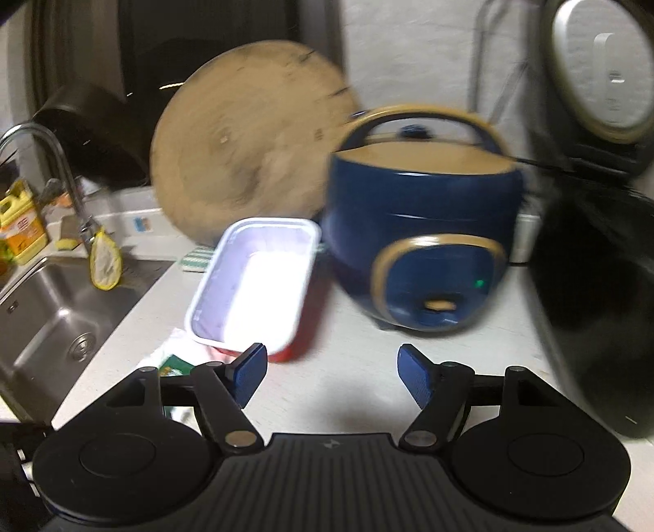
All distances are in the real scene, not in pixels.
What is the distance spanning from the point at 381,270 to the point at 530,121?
0.305 m

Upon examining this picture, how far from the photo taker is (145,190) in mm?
549

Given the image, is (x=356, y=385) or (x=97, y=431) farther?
(x=356, y=385)

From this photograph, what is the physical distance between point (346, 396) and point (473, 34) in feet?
1.582

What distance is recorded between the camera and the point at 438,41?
30.9 cm

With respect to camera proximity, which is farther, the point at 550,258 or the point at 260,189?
the point at 260,189

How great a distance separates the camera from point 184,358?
1.006 feet

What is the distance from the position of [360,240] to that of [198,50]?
21.08 inches

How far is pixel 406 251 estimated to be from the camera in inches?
8.94

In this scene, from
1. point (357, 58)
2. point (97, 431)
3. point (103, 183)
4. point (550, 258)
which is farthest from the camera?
point (103, 183)

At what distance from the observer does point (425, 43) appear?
0.316m

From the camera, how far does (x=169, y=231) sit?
57.5cm

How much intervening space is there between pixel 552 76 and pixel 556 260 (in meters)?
0.219

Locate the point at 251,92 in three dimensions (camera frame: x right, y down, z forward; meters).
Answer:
(-0.112, -0.262, 0.370)

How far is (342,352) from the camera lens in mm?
307

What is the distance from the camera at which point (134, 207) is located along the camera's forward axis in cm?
58.0

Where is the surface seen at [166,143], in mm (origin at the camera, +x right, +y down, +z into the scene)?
(-290, -233, 446)

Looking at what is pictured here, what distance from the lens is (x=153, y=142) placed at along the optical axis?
0.456 meters

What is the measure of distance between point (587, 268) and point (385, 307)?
0.636 feet

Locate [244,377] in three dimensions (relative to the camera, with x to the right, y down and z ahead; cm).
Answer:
(-3.0, 3.6, 10.1)

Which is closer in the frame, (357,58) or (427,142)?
(427,142)

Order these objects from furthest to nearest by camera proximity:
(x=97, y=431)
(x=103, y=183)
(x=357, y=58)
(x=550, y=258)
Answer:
(x=103, y=183), (x=357, y=58), (x=550, y=258), (x=97, y=431)

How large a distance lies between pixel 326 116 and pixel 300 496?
0.392m
